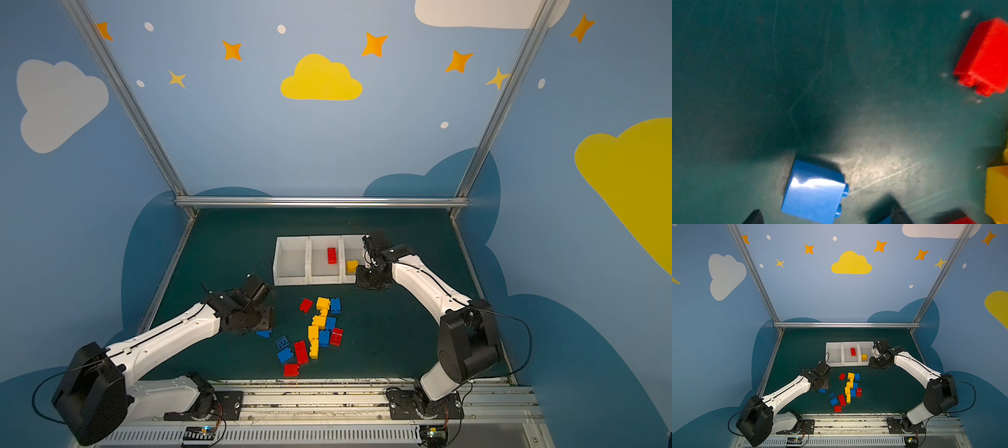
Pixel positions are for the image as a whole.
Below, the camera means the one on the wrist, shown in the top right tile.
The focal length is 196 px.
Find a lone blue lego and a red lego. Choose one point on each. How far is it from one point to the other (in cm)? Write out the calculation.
Lone blue lego: at (814, 191), depth ≈ 13.7 cm
Red lego: at (990, 56), depth ≈ 13.5 cm
Offset across the image ≈ 15.0 cm
Depth offset = 13.7 - 13.5 = 0.2 cm
Total distance = √(offset across the image² + depth offset²) = √(15.0² + 0.2²) = 15.0 cm
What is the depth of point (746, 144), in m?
0.144
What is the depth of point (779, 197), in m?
0.152
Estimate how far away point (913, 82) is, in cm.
14.8
